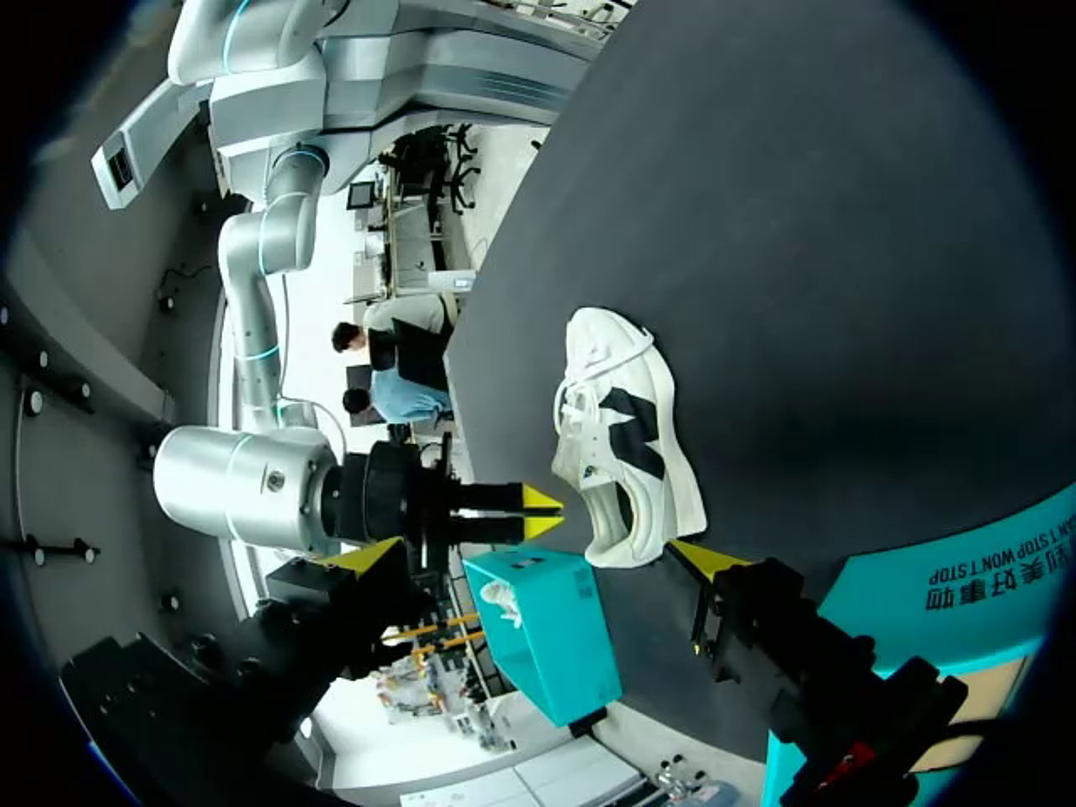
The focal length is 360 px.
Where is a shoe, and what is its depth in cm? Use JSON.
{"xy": [622, 458], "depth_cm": 32.0}
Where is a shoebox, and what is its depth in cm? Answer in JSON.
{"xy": [559, 659], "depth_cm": 46.7}
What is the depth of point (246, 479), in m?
0.204
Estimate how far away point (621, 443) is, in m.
0.326
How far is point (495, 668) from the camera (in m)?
2.834
